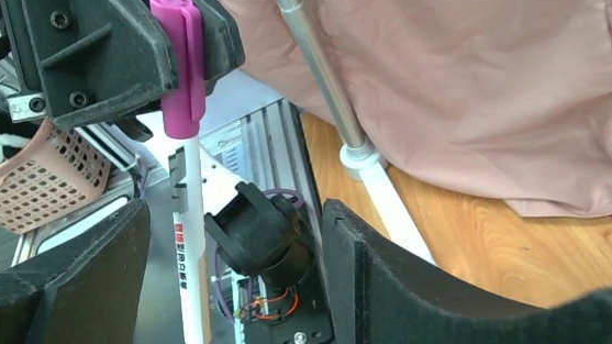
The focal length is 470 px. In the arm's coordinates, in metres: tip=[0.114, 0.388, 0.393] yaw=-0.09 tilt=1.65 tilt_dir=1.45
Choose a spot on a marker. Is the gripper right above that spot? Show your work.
Marker: at (184, 218)
Going straight down, the gripper lands at: (235, 210)
Gap right in the image ≈ -0.019 m
Gap up in the image ≈ 0.002 m
Image right, in the arm's axes = (cos(yaw), sin(yaw)) = (cos(-0.09), sin(-0.09)) = (0.996, -0.090)
Image up, in the arm's axes = (-sin(yaw), cos(yaw)) = (0.090, 0.996)
Move = gap right · image right + gap up · image up = -0.019 · (0.996, -0.090) + 0.002 · (0.090, 0.996) = (-0.019, 0.004) m
Target = tip + move = (0.114, 0.388) + (-0.019, 0.004) = (0.095, 0.392) m
Distance to move = √((-0.019)² + 0.004²) = 0.019 m
Lined up (within 0.02 m)? 0.019 < 0.02, so yes
